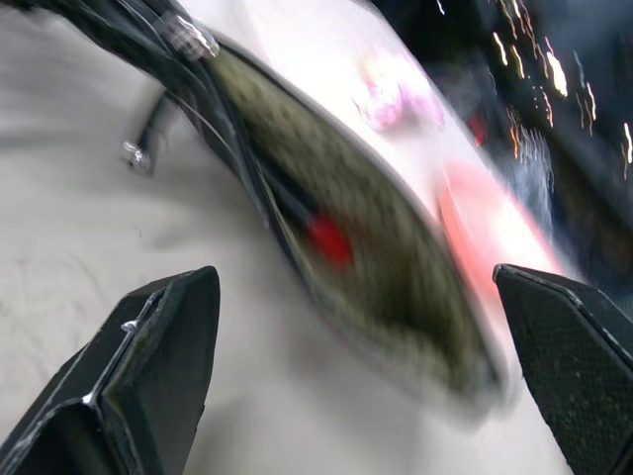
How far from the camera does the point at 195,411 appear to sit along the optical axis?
78mm

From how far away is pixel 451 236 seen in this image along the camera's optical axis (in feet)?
1.167

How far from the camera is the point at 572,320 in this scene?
0.229 ft

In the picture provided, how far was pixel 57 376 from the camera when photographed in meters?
0.058

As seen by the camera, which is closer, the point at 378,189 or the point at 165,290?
the point at 165,290

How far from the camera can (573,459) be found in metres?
0.070

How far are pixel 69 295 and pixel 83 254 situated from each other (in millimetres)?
21

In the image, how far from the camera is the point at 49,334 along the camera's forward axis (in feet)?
0.468

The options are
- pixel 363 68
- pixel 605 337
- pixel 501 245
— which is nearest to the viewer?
pixel 605 337

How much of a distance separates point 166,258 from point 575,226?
926 mm

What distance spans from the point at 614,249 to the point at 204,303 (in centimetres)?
99.6

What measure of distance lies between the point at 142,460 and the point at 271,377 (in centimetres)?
11.9

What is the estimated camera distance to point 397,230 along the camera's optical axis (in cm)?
15.0

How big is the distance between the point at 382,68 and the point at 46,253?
36.2cm

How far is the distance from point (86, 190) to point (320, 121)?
0.121 metres

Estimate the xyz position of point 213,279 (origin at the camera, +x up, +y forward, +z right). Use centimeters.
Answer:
(-1.0, 9.6, -2.5)

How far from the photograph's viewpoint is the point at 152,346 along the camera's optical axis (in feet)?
0.205

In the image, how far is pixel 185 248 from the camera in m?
0.196

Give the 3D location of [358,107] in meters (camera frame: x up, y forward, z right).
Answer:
(0.141, 0.418, 0.049)

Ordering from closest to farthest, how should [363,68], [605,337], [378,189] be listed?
1. [605,337]
2. [378,189]
3. [363,68]

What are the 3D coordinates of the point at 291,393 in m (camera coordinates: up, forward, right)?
(-0.070, 0.175, -0.010)

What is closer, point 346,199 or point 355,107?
point 346,199
